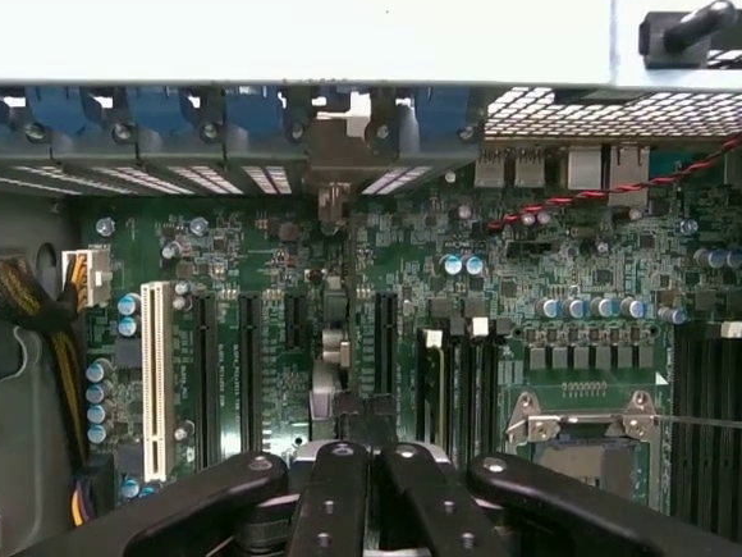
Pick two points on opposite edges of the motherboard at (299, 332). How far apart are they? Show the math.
True size ≈ 27.5 cm
Edges: (86, 329), (673, 340)
Size in the image = √((673 - 86)² + (340 - 329)²) = 587 px
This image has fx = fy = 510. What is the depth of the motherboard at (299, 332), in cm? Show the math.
Depth = focal length × true size / size in the image = 510 × 27.5 / 587 = 23.9 cm
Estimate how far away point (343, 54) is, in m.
0.078
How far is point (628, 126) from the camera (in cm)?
17.5
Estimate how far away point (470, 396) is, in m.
0.231
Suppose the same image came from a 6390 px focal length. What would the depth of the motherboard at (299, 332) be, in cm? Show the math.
Depth = focal length × true size / size in the image = 6390 × 27.5 / 587 = 299.4 cm
